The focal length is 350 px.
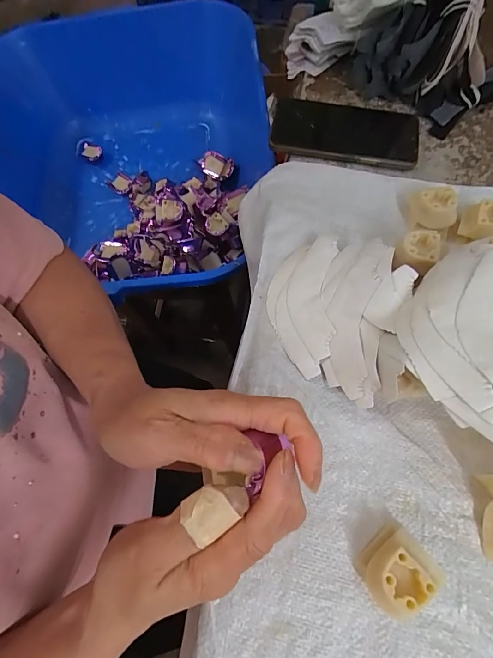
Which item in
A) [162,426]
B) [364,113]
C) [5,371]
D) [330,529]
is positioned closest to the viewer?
[162,426]

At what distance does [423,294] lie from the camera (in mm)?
269

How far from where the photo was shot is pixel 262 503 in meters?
0.162

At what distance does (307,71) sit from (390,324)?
383 mm

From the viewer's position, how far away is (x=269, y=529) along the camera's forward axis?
0.159m

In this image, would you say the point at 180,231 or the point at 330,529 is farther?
the point at 180,231

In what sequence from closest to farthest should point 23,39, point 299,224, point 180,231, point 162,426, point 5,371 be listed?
1. point 162,426
2. point 5,371
3. point 299,224
4. point 180,231
5. point 23,39

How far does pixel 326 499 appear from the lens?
0.271 meters

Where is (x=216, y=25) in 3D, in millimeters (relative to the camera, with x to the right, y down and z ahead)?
(-55, -560, 648)

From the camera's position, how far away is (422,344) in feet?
0.807

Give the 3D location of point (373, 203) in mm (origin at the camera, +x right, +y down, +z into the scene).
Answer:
(133, -131, 368)

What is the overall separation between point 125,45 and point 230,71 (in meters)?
0.206

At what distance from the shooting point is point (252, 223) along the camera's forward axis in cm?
38.3

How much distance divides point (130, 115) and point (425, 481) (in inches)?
33.11

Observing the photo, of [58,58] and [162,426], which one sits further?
[58,58]

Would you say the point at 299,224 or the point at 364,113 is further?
the point at 364,113

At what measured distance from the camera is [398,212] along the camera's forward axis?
36.4 cm

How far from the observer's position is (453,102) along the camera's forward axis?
414 mm

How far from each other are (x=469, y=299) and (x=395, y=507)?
0.164 meters

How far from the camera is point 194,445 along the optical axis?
6.56 inches

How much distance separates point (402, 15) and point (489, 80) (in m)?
0.129

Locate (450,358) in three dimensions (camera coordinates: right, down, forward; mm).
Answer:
(137, 20, 236)

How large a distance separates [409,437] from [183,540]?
20.2 centimetres
